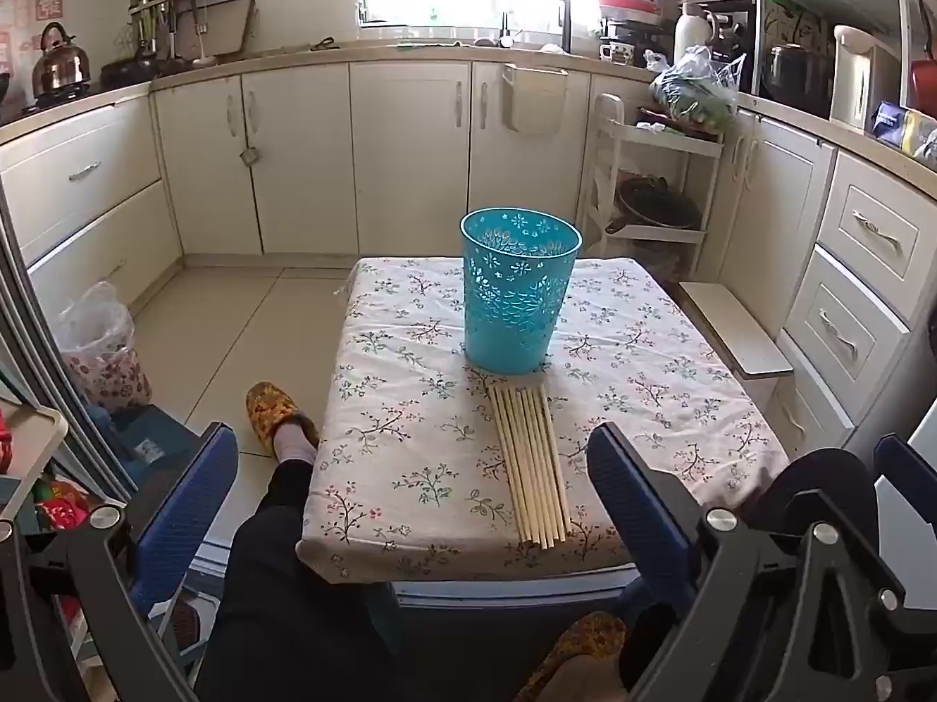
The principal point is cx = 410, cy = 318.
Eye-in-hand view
Give the 3D coordinates of the perforated blue cup relative to the camera origin, in centimetres, with the axis convention x right, y down, z forward.
Answer: (10.5, -2.4, 42.0)
